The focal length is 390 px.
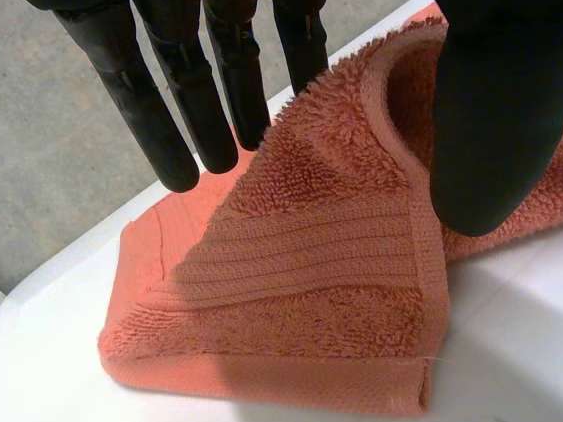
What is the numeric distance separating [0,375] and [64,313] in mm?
59

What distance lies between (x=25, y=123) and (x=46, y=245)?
6.76 inches

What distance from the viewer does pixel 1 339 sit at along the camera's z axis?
38.9 cm

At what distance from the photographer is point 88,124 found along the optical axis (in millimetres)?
555

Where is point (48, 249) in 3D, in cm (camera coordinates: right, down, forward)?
(-33.5, 5.6, 57.6)

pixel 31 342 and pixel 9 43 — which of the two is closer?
pixel 31 342

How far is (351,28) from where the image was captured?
2.141 ft

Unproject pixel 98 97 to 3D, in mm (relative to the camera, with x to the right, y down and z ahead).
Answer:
(-254, -158, 551)

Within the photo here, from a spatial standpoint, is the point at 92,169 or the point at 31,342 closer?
the point at 31,342

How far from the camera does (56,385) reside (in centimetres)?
24.2

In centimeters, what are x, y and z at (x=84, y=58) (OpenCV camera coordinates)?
(-26.5, -20.5, 53.3)

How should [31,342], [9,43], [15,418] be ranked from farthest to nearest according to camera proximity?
[9,43] > [31,342] > [15,418]

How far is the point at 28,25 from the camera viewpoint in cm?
50.4

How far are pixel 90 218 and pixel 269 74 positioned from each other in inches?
13.75

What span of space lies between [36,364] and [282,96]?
17.95 inches

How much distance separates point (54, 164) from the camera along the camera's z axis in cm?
55.3

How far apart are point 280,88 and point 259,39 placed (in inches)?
3.15

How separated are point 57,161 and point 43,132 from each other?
4.2 cm

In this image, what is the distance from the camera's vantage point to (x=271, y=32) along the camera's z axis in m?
0.609

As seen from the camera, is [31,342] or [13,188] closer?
[31,342]

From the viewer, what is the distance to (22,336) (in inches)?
13.99

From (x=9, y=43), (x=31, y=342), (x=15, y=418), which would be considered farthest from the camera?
(x=9, y=43)

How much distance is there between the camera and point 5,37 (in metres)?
0.500
